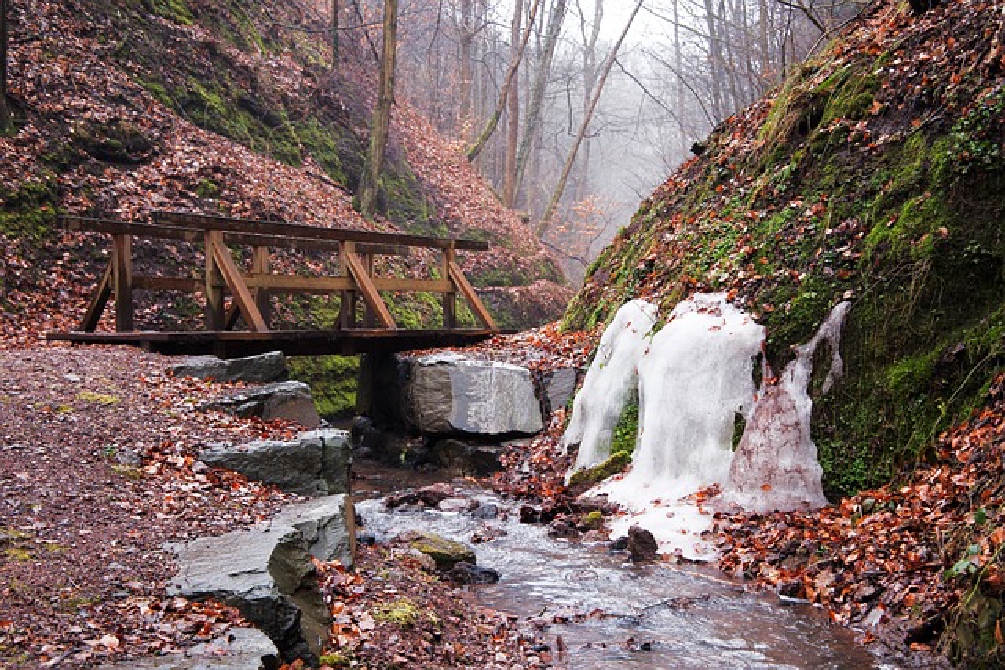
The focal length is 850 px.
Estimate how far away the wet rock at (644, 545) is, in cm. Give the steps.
Edge pixels: (636, 525), (636, 562)
Real span: about 27.8 cm
Span in pixels = 562 - 525 = 37 px
Depth = focal length * real span / span in pixels = 850 * 27.8 / 37 = 638.6 cm
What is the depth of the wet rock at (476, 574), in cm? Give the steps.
Edge pixels: (448, 570), (498, 580)
Real span: about 36.0 cm
Span in pixels = sqrt((498 - 448)^2 + (580 - 570)^2) = 51 px
Depth = focal length * real span / span in pixels = 850 * 36.0 / 51 = 600.0 cm
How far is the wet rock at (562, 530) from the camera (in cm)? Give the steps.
Edge pixels: (548, 530), (580, 532)
Real span: about 27.9 cm
Span in pixels = sqrt((580 - 548)^2 + (532 - 530)^2) = 32 px
Depth = focal length * real span / span in pixels = 850 * 27.9 / 32 = 741.1 cm
